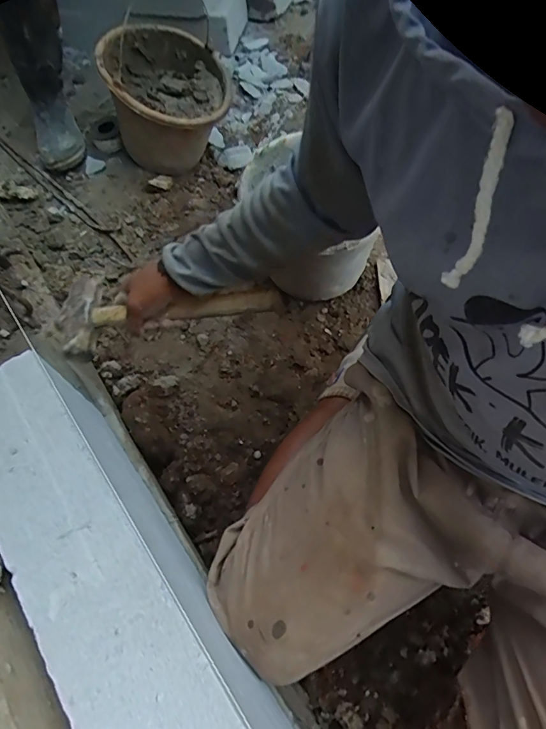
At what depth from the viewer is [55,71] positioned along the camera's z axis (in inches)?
40.92

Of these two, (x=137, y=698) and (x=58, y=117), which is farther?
(x=58, y=117)

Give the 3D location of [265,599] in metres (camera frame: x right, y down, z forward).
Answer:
(-0.007, 0.220, 0.426)

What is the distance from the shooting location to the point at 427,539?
1.363ft

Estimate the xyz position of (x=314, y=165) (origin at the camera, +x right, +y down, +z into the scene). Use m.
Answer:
(0.038, -0.181, 0.412)

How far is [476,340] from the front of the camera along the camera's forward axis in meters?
0.288

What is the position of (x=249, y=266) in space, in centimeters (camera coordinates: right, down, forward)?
(-2.6, -10.8, 50.0)

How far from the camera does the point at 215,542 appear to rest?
72.2cm

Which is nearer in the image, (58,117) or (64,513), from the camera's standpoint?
(64,513)

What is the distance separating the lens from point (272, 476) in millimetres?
503

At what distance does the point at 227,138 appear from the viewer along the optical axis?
117.0 centimetres

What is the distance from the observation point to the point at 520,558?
1.224 feet

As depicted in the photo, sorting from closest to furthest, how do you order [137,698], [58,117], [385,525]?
[137,698]
[385,525]
[58,117]

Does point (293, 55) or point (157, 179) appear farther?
point (293, 55)

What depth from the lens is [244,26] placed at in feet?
4.347

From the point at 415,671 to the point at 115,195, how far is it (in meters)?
1.072

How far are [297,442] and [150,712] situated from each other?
0.285 metres

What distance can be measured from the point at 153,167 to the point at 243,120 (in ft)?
0.932

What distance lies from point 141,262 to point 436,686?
88.1 centimetres

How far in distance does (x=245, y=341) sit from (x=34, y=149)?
0.829m

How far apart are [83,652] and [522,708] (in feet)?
1.195

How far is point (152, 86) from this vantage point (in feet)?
3.395

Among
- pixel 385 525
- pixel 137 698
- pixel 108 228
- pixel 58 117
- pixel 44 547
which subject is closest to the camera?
pixel 137 698
